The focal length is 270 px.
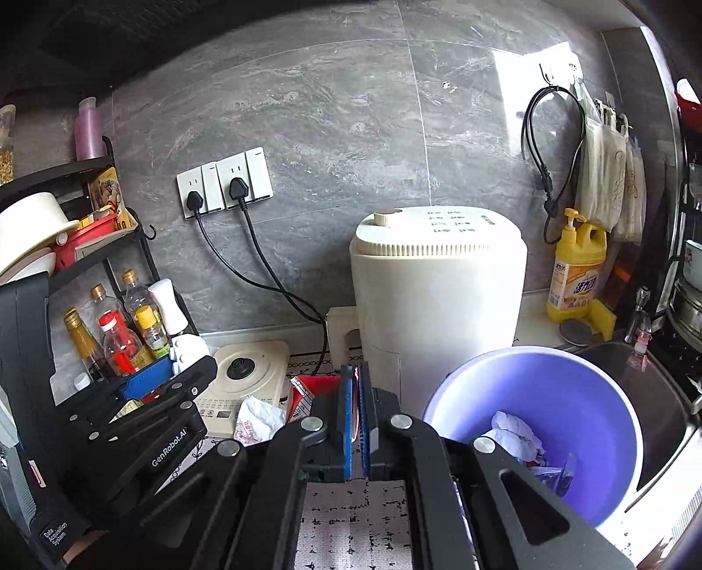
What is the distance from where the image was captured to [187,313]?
48.4cm

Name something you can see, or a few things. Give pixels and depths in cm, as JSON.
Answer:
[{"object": "cream appliance", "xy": [439, 298], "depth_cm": 24.1}, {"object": "purple bin", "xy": [571, 395], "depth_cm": 18.6}]

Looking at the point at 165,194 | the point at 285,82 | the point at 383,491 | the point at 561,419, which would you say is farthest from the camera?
the point at 165,194

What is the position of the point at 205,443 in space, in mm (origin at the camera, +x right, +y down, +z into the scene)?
(-227, 224, 334)

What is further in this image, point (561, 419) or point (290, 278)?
point (290, 278)

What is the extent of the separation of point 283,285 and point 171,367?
32.8 centimetres

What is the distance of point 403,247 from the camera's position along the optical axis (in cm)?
23.4

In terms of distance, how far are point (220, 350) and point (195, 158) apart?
38.6cm

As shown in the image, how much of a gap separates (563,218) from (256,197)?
0.578m

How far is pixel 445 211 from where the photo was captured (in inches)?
13.46

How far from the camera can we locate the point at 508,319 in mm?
254

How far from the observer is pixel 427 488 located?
0.046 m

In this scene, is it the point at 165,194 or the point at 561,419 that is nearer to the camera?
the point at 561,419

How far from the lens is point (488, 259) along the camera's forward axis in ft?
0.714

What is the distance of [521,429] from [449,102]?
0.478 meters

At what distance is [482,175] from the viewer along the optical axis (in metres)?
0.393

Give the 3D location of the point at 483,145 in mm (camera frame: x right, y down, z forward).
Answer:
(229, -268, 367)

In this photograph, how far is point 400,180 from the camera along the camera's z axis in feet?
1.324
